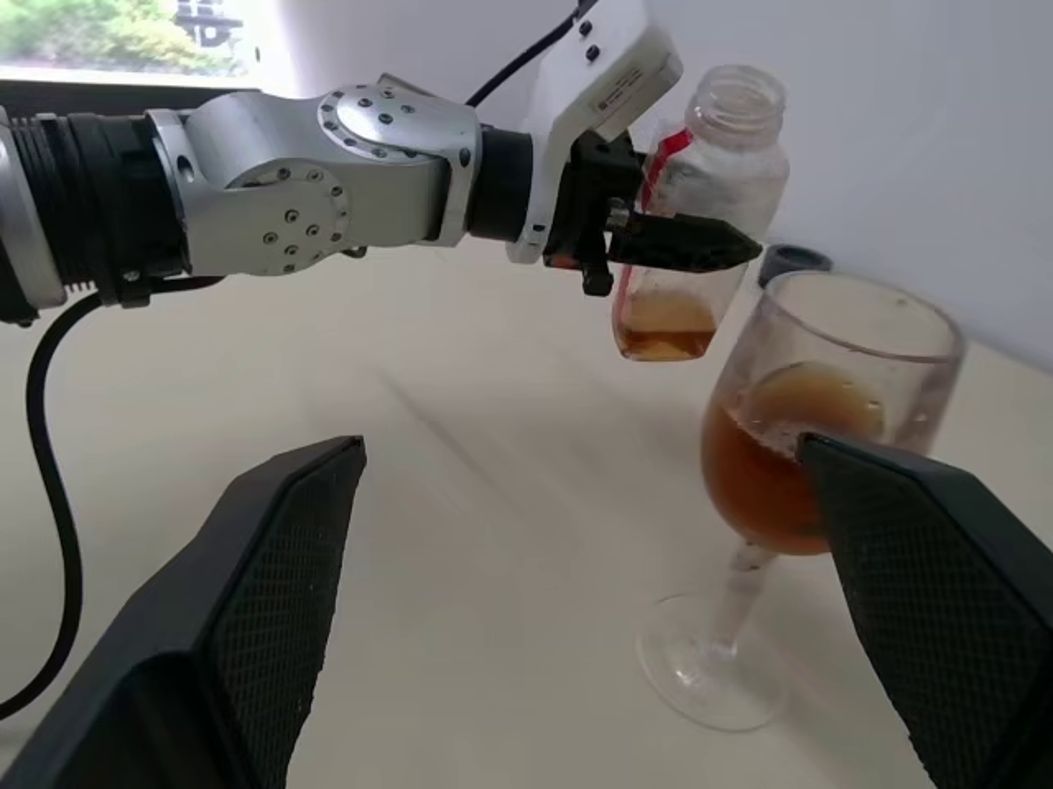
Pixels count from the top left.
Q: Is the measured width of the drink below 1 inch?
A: No
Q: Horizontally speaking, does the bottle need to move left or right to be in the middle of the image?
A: Left
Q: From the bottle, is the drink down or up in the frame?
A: Down
